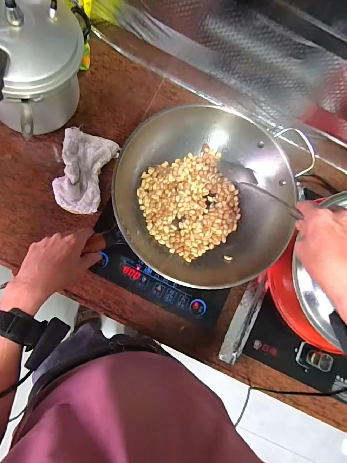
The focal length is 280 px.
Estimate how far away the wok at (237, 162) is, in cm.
57.1
